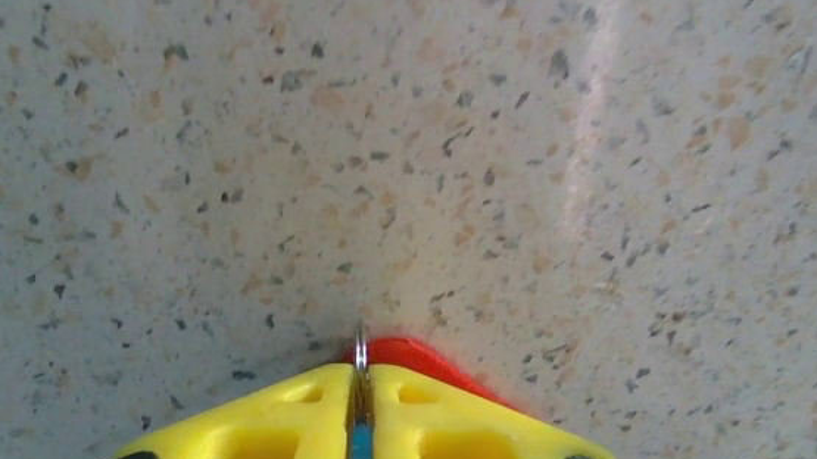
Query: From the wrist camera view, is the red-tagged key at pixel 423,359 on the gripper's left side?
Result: no
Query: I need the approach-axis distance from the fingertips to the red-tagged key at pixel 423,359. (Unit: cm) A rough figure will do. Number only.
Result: 1
